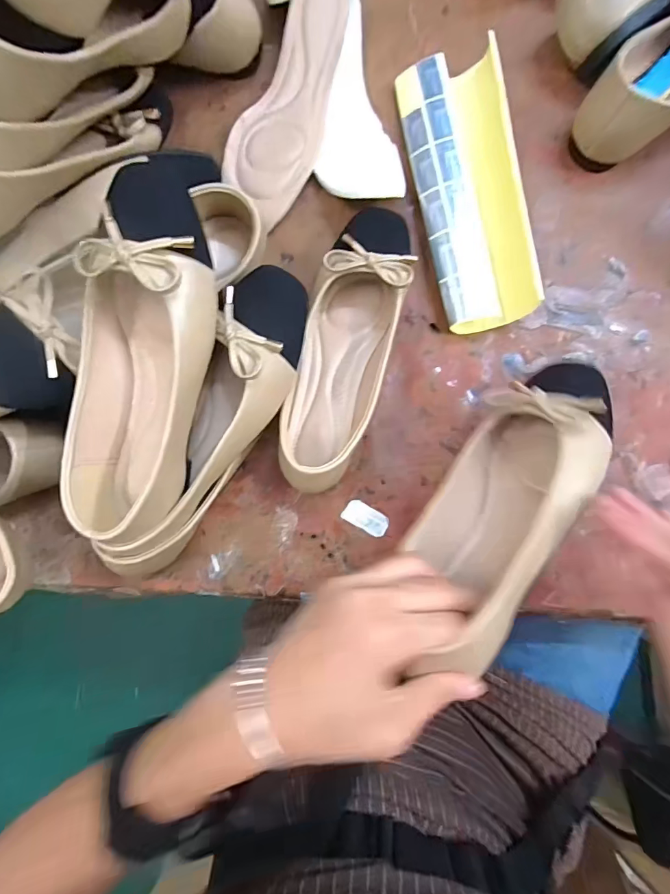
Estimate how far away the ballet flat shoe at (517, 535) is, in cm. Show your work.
Edges: (591, 366), (408, 674)
True size across the line of sight ≈ 23.3 cm
Apparent size = √((591 - 408)² + (674 - 366)²) = 358 px
Focal length ≈ 430 px
Depth = focal length · true size / apparent size = 430 · 23.3 / 358 = 28.0 cm
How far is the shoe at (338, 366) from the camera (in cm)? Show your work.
Edges: (385, 207), (303, 492)
True size across the line of sight ≈ 24.6 cm
Apparent size = √((385 - 303)² + (492 - 207)²) = 297 px
Depth = focal length · true size / apparent size = 430 · 24.6 / 297 = 35.6 cm
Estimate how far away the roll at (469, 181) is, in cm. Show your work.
Edges: (442, 53), (498, 328)
True size across the line of sight ≈ 24.3 cm
Apparent size = √((498 - 442)² + (328 - 53)²) = 281 px
Depth = focal length · true size / apparent size = 430 · 24.3 / 281 = 37.2 cm
